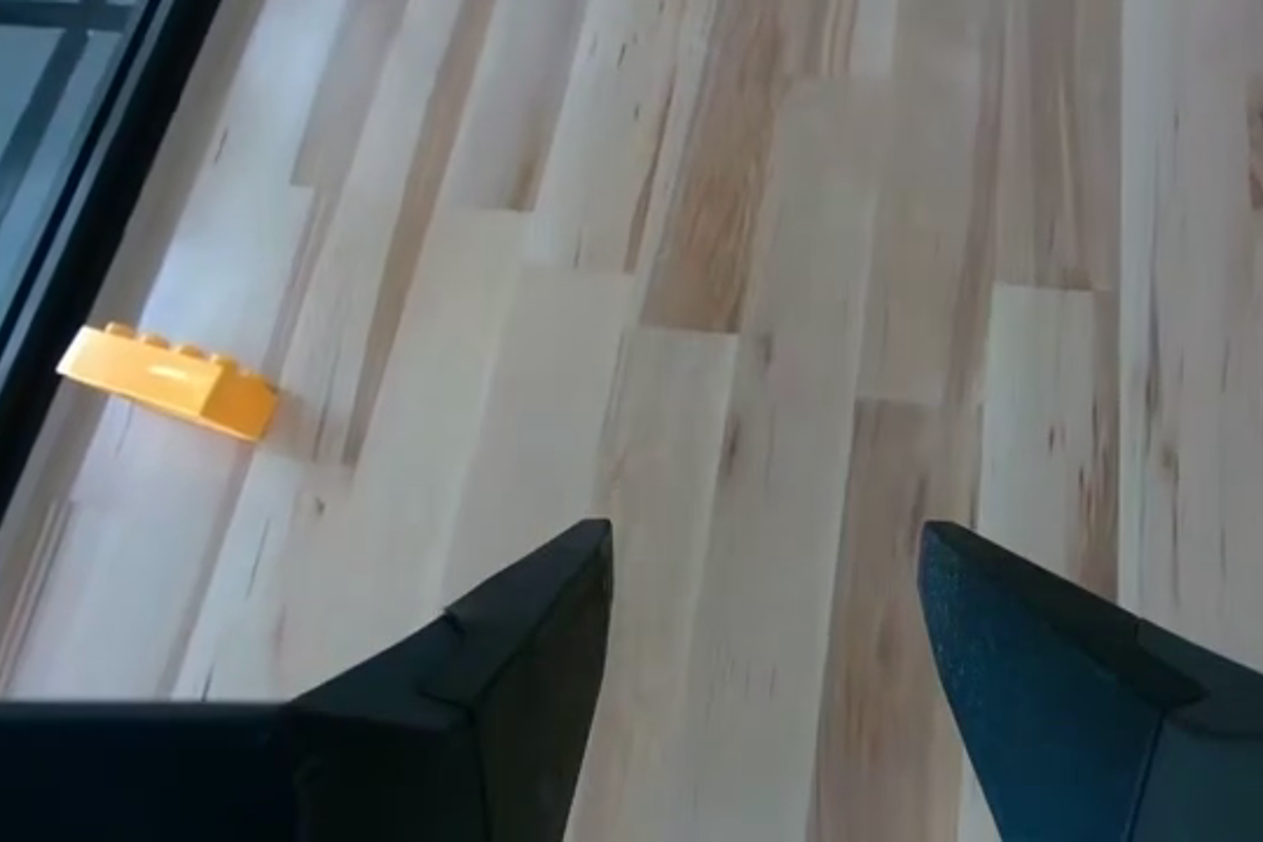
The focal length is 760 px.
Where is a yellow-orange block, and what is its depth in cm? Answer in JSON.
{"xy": [185, 382], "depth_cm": 26.5}
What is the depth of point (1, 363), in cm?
29.3
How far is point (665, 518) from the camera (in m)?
0.264
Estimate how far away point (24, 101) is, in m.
1.580
